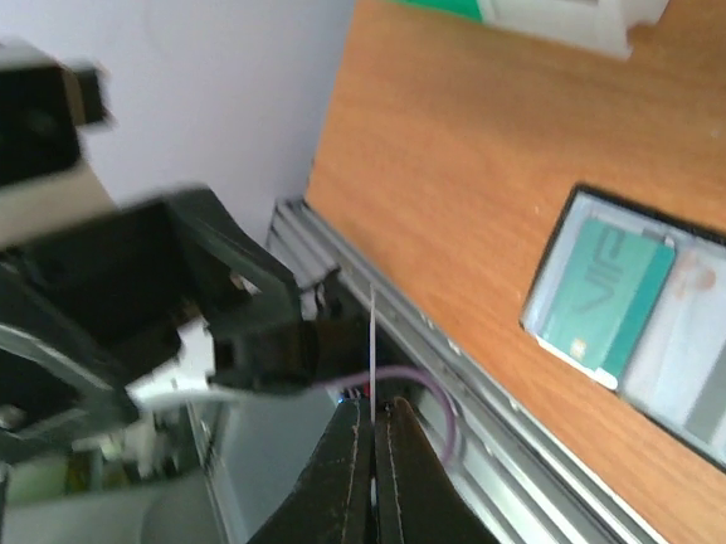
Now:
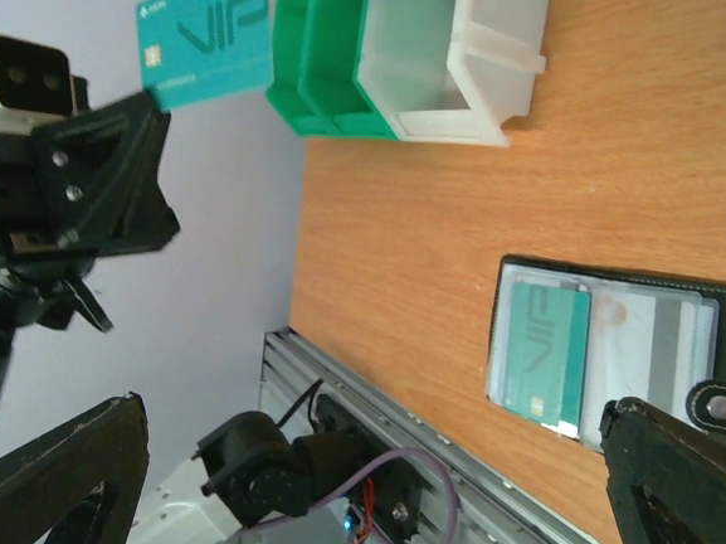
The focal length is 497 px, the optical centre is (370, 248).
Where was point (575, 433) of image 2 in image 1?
[614, 385]
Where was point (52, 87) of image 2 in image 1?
moved
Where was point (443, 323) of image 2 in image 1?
[485, 237]
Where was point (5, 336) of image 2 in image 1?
moved
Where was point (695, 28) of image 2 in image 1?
out of view
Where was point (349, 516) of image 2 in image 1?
[343, 396]
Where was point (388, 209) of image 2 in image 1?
[445, 99]
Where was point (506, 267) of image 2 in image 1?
[580, 197]
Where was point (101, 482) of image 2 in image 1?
on the gripper
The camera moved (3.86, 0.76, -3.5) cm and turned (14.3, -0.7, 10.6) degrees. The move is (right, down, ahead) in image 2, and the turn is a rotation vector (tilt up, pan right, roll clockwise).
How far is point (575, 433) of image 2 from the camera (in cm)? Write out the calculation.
In image 1: (614, 385)
Lens distortion: small
With the camera's turn undone = (614, 385) rotated by (-14.3, 0.7, -10.6) degrees = (681, 477)
Disparity in x = 681 - 575 = 106 px
Pixels from centre = 681 - 370 = 311 px
Depth = (focal length * move right - pixels from centre * move ahead) / disparity = (497 * 3.86 - 311 * (-3.5)) / 106 = (1918.42 - (-1088.5)) / 106 = 3006.92 / 106 = 28.4 cm
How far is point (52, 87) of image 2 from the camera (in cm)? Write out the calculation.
In image 1: it moved, so can't triangulate
Depth by eye ~ 28.4 cm
